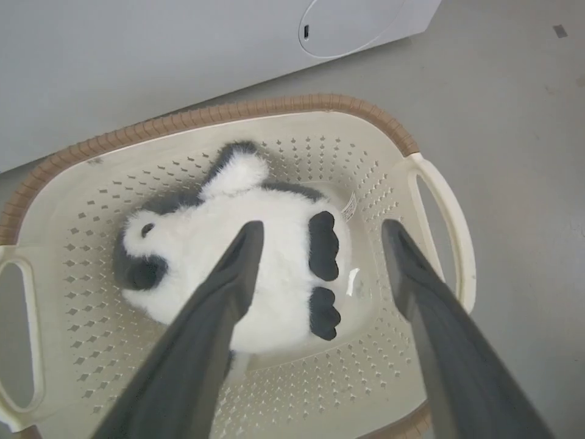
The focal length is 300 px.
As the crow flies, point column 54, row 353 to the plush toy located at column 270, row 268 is 16.9 centimetres.
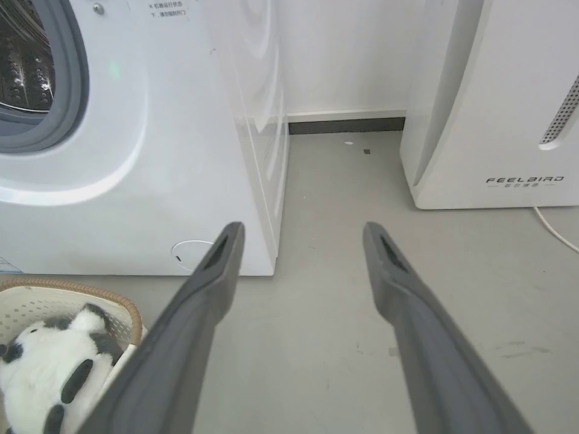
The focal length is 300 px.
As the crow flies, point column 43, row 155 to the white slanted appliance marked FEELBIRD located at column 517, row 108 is 68.3 centimetres.
